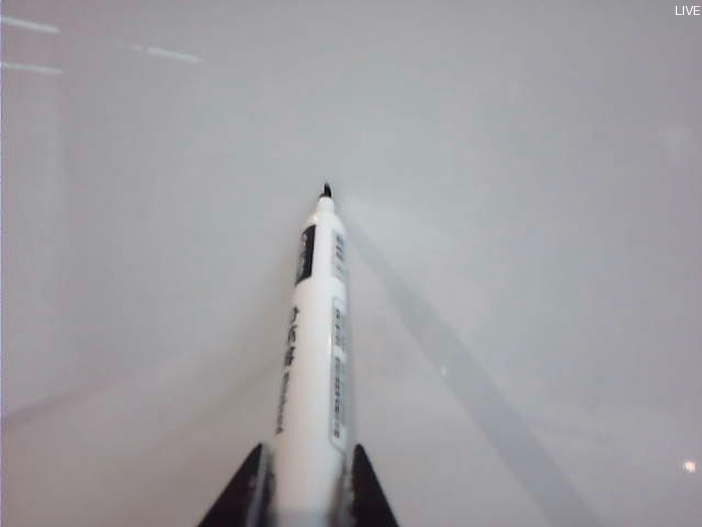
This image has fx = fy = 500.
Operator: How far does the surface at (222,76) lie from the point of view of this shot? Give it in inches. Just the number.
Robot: 7.8
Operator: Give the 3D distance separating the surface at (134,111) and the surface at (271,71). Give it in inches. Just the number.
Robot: 2.4
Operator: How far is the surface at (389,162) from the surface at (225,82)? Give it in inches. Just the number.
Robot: 2.9
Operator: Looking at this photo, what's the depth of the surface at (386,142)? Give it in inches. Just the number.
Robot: 7.0
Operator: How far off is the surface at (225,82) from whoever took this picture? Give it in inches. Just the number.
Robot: 7.8
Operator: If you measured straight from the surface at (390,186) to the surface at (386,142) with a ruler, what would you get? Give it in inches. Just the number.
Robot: 0.6
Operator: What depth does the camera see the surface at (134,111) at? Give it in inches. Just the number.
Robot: 8.0
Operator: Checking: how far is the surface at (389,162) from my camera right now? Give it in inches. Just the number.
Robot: 7.0
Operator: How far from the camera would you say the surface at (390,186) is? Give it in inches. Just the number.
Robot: 7.1
